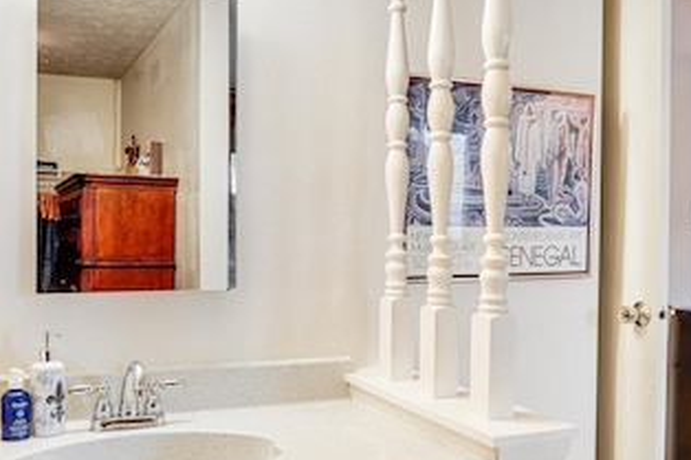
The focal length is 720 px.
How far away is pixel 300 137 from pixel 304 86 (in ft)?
0.42

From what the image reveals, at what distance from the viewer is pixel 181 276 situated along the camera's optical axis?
65.9 inches

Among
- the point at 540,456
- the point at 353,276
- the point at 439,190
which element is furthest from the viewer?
the point at 353,276

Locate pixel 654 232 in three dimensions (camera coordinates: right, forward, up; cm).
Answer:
(90, 215, -1)

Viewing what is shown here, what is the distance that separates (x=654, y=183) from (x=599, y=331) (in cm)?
51

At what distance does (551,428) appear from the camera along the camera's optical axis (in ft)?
4.35

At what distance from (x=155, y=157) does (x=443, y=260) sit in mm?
704

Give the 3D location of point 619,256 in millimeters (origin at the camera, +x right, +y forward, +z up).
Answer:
(846, 2263, -84)

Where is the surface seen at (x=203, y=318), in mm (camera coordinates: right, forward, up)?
(-346, 1723, -215)

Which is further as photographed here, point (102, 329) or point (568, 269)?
point (568, 269)

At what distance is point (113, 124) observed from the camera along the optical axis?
161cm

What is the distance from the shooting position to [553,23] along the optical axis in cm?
214

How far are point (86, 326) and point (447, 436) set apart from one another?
84cm

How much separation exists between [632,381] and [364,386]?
0.96m

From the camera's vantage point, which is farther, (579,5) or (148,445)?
(579,5)

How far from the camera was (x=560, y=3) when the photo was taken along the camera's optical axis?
2151 mm

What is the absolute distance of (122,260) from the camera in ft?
5.32

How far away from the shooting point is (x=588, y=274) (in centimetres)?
220

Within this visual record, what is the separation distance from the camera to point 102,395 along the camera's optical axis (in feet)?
5.09

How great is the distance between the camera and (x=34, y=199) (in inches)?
61.2

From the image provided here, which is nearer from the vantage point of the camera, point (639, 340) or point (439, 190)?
point (439, 190)

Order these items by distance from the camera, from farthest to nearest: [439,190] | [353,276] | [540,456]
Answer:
[353,276], [439,190], [540,456]

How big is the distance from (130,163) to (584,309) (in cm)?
139
